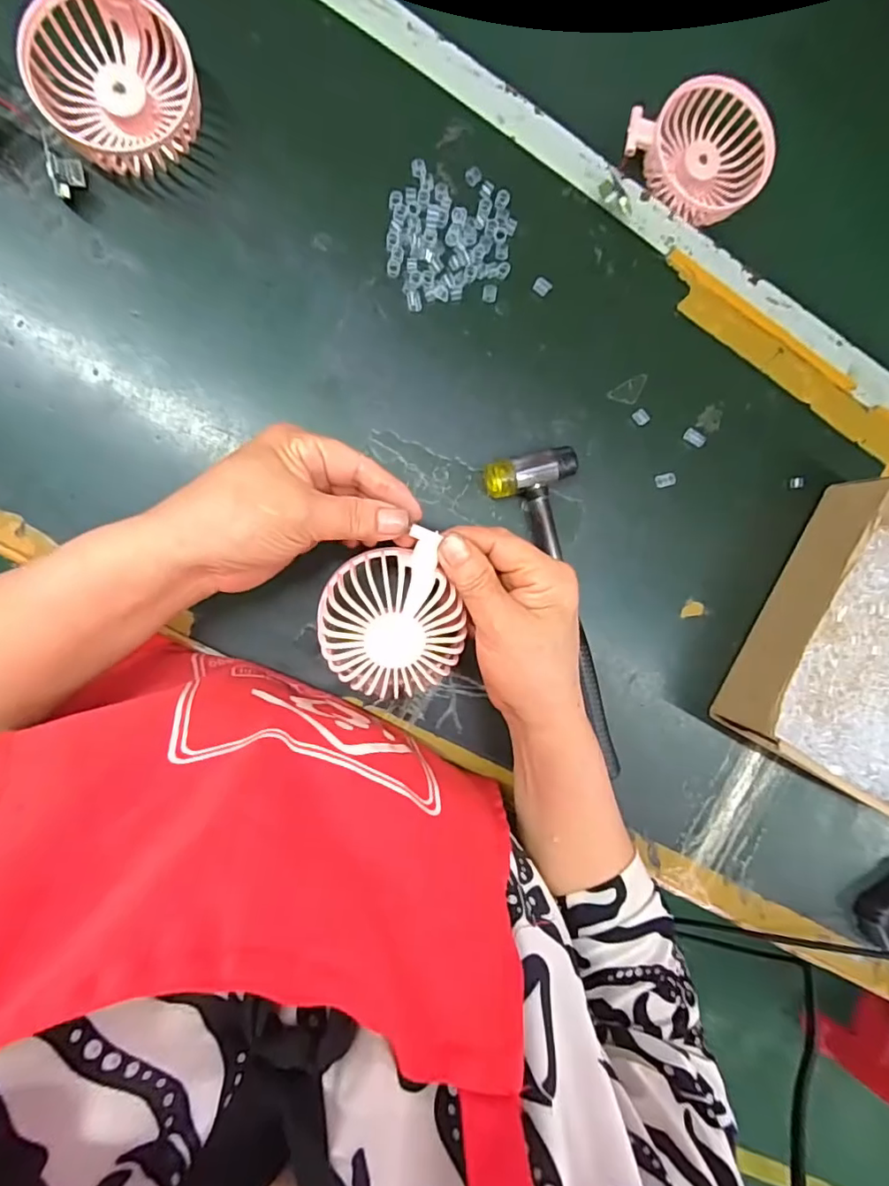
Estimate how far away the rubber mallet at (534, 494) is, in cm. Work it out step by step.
Endpoints: (568, 447), (613, 779)
Actual span ≈ 23.7 cm
Apparent span = √((613 - 568)² + (779 - 447)²) = 335 px
Focal length ≈ 550 px
Depth = focal length · actual span / apparent span = 550 · 23.7 / 335 = 38.9 cm
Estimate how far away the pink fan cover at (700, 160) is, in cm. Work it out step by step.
Endpoints: (704, 74), (704, 228)
Actual span ≈ 11.2 cm
Apparent span = 228 - 74 = 154 px
Depth = focal length · actual span / apparent span = 550 · 11.2 / 154 = 40.0 cm
